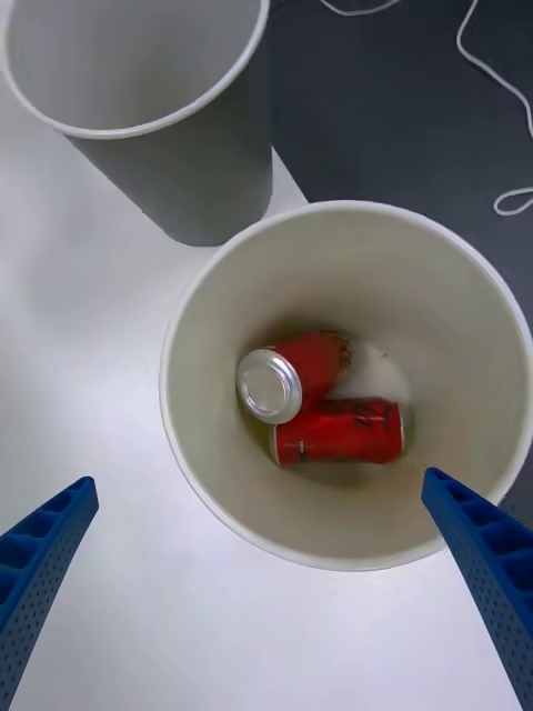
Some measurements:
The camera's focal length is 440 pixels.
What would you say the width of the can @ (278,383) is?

Maybe 64 mm.

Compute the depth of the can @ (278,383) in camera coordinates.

Approximately 357 mm.

